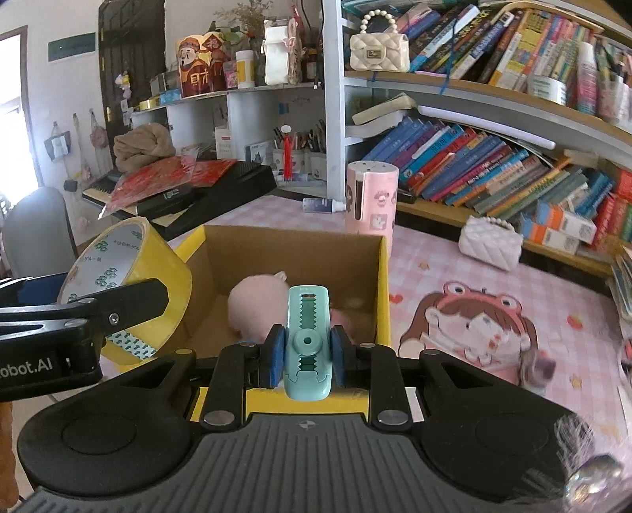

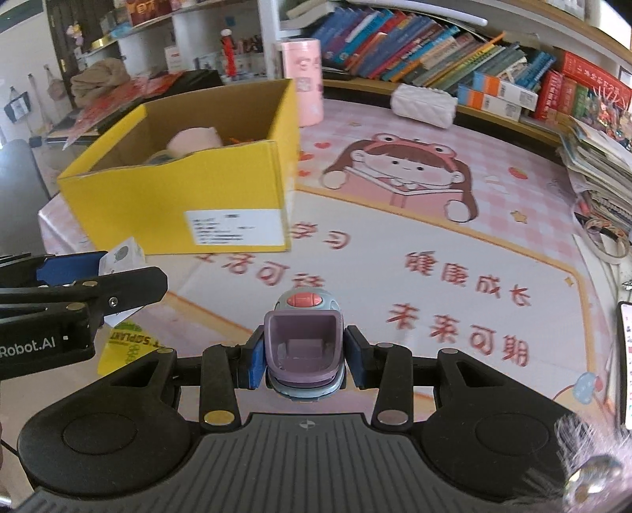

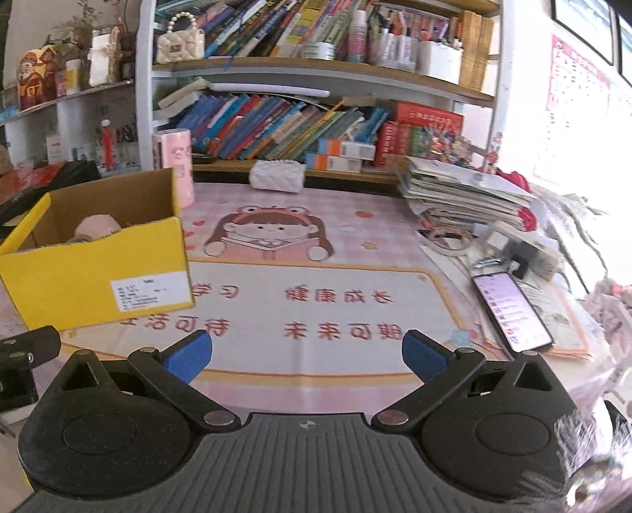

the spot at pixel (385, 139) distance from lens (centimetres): 73.2
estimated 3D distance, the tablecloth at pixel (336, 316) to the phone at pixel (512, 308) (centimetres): 25.2
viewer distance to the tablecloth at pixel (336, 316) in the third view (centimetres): 34.1
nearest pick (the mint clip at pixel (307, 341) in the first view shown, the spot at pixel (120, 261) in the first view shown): mint clip at pixel (307, 341) in the first view shown
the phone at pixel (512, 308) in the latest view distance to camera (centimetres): 33.4
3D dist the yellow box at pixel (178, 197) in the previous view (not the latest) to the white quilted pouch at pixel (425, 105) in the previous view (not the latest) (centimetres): 46.1
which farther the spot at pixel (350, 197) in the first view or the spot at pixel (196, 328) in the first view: spot at pixel (350, 197) in the first view
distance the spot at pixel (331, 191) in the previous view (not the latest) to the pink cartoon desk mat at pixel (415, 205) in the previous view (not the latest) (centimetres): 10.2
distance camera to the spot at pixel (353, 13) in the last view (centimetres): 53.4
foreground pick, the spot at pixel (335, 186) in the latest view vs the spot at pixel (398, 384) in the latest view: spot at pixel (398, 384) in the latest view
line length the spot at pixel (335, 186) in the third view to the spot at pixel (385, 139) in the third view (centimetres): 19.7
